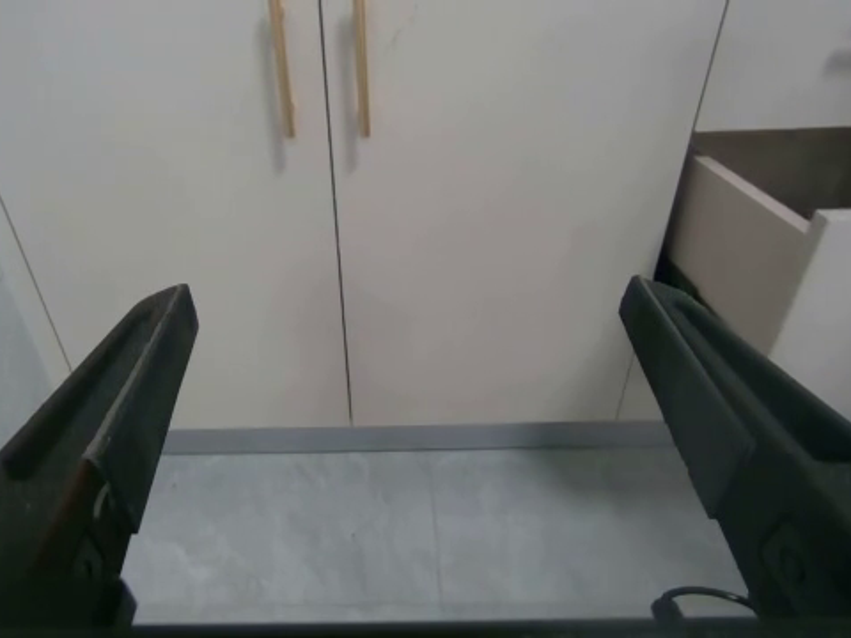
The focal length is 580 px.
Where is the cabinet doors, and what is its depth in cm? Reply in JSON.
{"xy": [318, 160], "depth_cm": 64.8}
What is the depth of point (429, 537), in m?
0.867
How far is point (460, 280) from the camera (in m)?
0.746
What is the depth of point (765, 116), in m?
0.621
